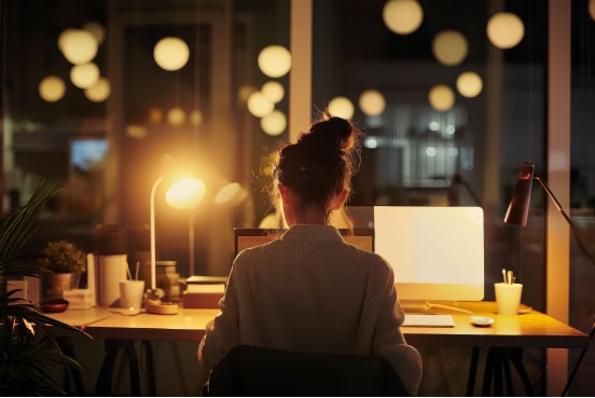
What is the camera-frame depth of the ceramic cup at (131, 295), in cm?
299.2
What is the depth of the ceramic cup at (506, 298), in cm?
292.2
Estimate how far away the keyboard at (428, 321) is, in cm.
267.4
